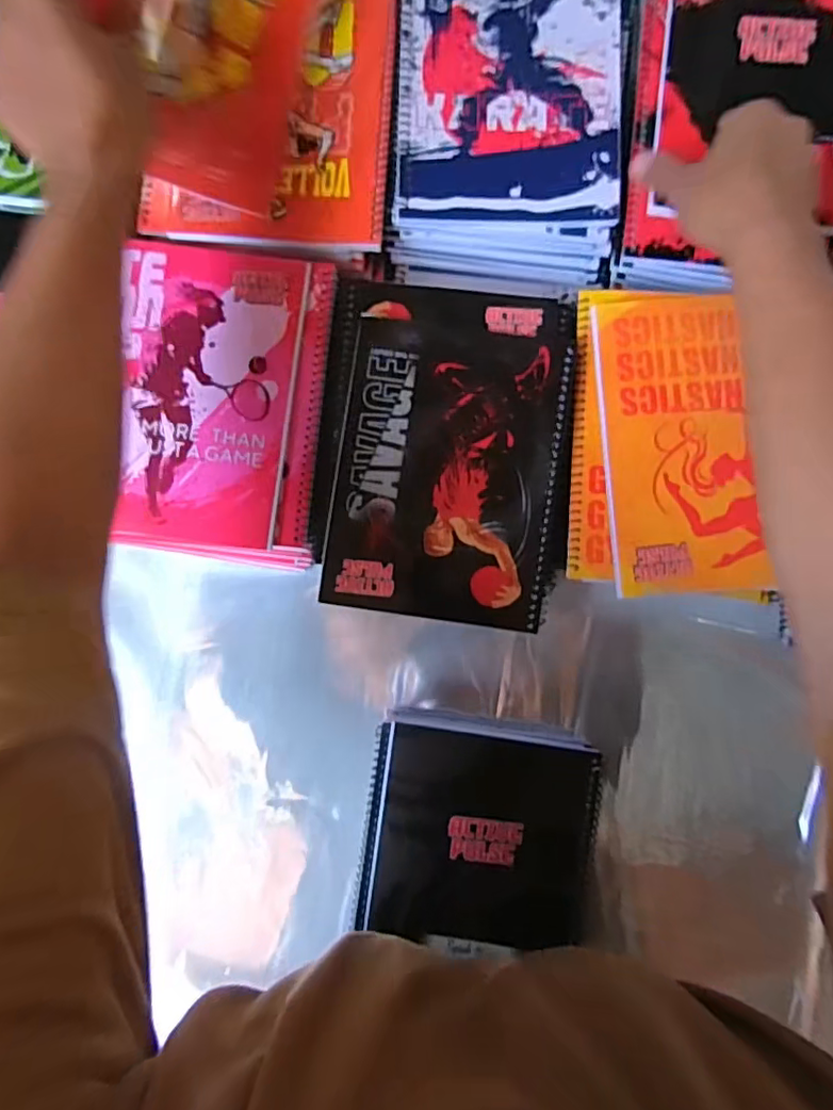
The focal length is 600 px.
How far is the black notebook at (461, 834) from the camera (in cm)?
42.2
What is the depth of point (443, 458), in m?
0.40
